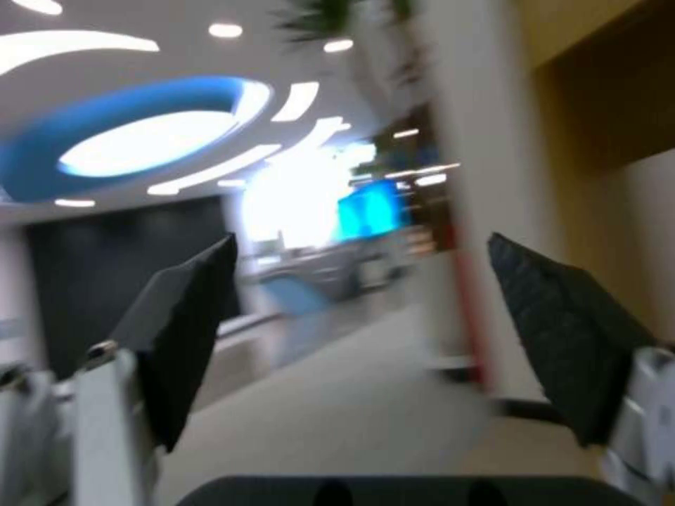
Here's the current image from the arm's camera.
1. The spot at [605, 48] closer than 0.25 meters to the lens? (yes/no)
no
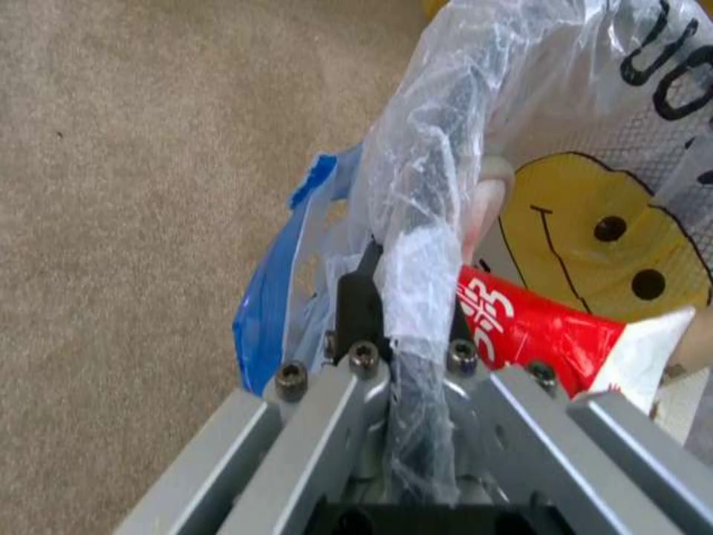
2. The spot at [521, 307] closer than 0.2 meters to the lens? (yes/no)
yes
